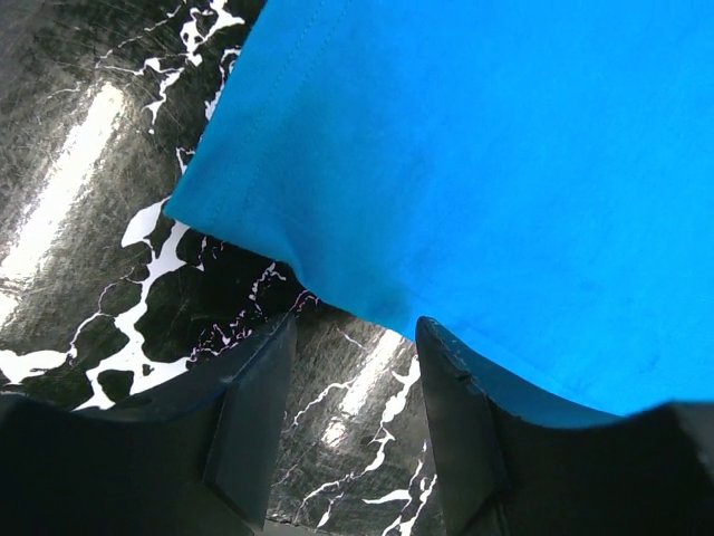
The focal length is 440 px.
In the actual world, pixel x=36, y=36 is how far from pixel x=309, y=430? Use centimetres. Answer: 14.8 centimetres
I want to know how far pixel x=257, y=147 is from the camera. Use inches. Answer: 5.2 inches
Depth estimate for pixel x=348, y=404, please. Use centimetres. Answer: 17.1 centimetres
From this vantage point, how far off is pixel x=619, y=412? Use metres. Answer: 0.227 metres
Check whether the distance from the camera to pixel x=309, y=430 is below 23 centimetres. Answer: yes
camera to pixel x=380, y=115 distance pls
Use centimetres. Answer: 14.3 centimetres
